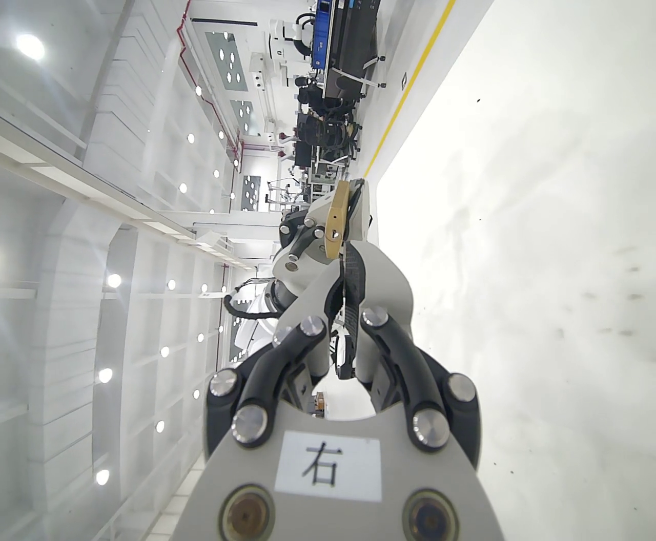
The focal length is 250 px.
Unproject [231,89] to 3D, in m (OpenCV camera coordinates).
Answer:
(-2.769, -4.494, 6.335)

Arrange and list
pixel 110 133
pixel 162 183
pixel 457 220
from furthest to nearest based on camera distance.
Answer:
pixel 162 183
pixel 110 133
pixel 457 220

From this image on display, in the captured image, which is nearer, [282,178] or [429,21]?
[429,21]

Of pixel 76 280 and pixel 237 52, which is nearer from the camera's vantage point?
pixel 76 280

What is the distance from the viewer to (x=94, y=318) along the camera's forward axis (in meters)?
3.195

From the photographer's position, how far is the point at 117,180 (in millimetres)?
3458

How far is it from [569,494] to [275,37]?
483.2 cm

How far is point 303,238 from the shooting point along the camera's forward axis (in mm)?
212

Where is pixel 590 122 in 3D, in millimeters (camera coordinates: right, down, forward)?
(189, -100, 167)

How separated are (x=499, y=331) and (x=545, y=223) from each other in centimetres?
12.1

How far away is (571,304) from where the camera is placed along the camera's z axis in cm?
18.5

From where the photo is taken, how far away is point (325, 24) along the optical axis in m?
2.334

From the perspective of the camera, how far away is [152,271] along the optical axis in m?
4.451

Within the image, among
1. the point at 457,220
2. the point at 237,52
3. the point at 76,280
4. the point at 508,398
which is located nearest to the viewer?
the point at 508,398

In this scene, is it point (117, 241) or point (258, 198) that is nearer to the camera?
point (117, 241)

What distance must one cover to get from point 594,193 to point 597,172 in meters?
0.015

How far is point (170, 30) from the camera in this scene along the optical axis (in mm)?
4213

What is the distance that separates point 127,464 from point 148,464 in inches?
22.90

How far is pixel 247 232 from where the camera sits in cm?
545.5

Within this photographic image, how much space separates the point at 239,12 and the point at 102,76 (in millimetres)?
3407

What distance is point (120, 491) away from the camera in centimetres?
328.9

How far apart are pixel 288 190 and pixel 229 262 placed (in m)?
2.675

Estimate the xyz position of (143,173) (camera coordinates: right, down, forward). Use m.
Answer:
(-3.246, -1.412, 3.942)
